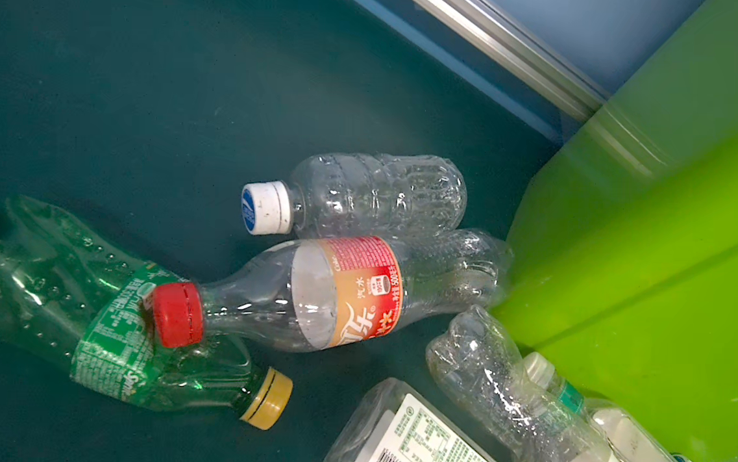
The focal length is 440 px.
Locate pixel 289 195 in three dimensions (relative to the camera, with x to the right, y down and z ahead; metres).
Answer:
(-0.046, -0.018, 0.271)

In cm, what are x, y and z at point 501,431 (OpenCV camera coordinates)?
(8.4, 11.8, 26.0)

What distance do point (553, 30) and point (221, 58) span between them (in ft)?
1.021

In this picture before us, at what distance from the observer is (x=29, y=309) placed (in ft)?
0.658

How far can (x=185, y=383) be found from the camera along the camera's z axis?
215 millimetres

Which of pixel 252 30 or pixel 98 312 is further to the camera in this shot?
pixel 252 30

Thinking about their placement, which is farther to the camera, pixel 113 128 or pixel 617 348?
pixel 113 128

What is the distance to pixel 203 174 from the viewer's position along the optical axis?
12.11 inches

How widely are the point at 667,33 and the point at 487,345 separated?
0.348 metres

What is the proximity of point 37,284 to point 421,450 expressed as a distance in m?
0.197

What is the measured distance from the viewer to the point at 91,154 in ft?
0.937

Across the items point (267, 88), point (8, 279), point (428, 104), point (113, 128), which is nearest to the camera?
point (8, 279)

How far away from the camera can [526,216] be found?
1.250ft

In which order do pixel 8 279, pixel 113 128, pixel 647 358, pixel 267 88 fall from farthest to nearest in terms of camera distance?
pixel 267 88
pixel 113 128
pixel 647 358
pixel 8 279

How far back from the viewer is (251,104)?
349 millimetres

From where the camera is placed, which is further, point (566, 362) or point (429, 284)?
point (566, 362)

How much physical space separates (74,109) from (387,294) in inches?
8.70

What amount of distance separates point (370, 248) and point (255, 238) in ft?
0.295

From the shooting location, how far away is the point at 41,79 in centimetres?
29.5

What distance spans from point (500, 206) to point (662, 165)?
0.192 metres

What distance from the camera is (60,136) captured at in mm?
284

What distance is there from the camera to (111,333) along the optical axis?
8.02 inches

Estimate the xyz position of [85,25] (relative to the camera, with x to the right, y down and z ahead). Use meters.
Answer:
(-0.187, -0.127, 0.325)
